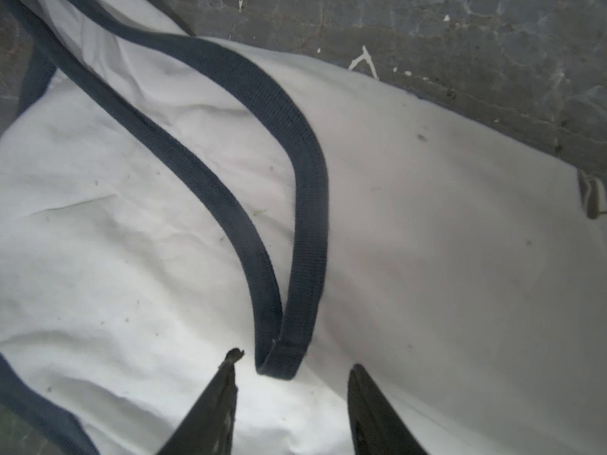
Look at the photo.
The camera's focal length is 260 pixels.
distance camera pixel x=50, y=365 About 14.0 cm from the camera.
Tell me the distance from the viewpoint to pixel x=262, y=242. 13.8 cm from the camera.
How far into the scene is pixel x=95, y=219, counting from the camera? 13.9 cm, roughly.
From the viewpoint of this shot, is pixel x=328, y=153 under 20 cm away? Return a boolean. true
I want to know how far pixel x=413, y=241 is from the camera. It's 13.8 cm away.
What's the depth to pixel x=500, y=302? Roughly 13.6 cm from the viewpoint.
